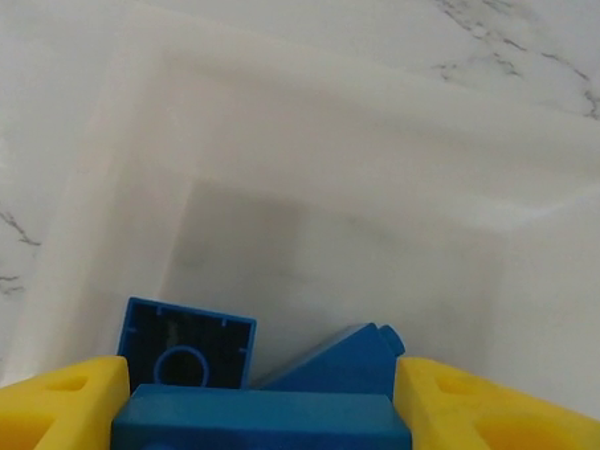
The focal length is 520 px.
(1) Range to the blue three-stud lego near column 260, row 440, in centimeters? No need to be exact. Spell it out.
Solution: seven centimetres
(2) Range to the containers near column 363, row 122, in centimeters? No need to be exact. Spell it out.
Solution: eleven centimetres
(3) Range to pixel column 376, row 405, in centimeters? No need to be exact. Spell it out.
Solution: nine centimetres
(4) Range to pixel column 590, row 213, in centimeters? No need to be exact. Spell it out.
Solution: twelve centimetres
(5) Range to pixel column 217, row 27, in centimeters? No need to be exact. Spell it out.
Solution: eleven centimetres
